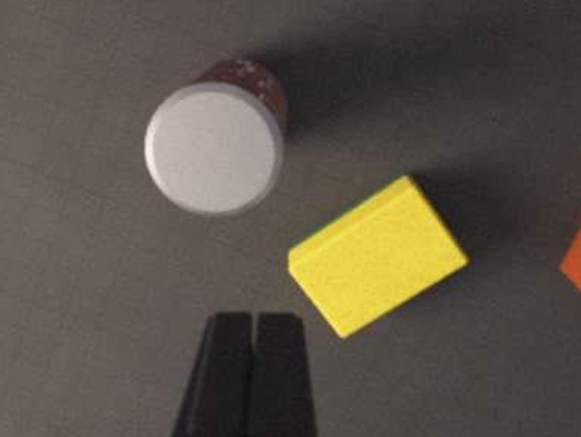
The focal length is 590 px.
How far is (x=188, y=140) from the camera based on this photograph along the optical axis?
0.274 m

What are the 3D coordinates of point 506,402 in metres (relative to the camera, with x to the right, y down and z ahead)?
(0.163, 0.138, 0.468)

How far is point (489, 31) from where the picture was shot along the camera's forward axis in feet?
1.218

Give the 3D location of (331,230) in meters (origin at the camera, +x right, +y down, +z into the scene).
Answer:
(0.027, 0.007, 0.402)

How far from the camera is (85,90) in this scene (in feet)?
1.267

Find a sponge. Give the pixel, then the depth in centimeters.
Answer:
(375, 256), 39.0 centimeters

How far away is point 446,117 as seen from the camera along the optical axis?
1.283 feet

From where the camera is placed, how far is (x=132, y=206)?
41.5 cm

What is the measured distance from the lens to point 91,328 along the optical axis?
1.478 feet

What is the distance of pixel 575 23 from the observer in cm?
36.9

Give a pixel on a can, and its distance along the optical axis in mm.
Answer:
(220, 139), 273 mm

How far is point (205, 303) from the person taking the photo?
17.40 inches
